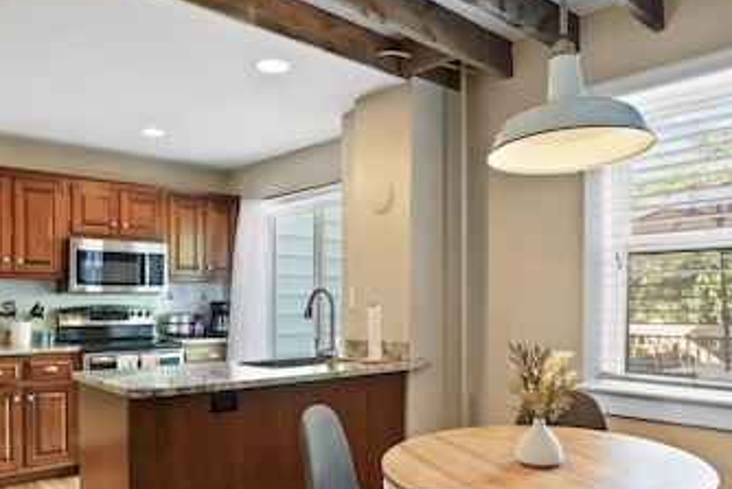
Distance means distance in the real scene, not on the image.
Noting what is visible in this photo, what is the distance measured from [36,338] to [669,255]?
4.42 metres

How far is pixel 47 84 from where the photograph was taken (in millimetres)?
3549

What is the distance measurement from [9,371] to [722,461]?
4150mm

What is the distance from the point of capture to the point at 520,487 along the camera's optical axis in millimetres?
1540

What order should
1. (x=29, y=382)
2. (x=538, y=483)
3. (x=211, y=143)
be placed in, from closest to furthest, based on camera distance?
(x=538, y=483), (x=29, y=382), (x=211, y=143)

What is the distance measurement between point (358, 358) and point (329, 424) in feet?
4.80

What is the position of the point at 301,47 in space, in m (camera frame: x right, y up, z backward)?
(-0.30, 0.91, -2.98)

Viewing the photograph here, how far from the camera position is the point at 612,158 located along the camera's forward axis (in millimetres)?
2030

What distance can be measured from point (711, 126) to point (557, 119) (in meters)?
1.30

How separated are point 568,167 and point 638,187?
917 mm

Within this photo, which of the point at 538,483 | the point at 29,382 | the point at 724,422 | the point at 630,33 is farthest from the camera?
the point at 29,382

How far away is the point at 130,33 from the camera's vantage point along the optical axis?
2892mm

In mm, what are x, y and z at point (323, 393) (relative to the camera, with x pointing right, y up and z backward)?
(-210, -735, -2944)

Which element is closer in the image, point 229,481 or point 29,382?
point 229,481

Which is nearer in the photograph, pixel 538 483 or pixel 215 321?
pixel 538 483

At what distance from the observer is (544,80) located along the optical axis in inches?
126

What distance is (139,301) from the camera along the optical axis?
528cm

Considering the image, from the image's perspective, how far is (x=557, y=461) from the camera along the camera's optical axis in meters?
1.73

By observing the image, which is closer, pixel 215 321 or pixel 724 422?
pixel 724 422

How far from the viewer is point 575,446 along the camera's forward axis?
1963mm

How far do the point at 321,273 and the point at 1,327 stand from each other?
96.7 inches

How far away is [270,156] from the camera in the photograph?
5.32 m

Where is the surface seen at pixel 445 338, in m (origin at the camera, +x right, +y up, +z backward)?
(0.45, -0.54, -3.43)
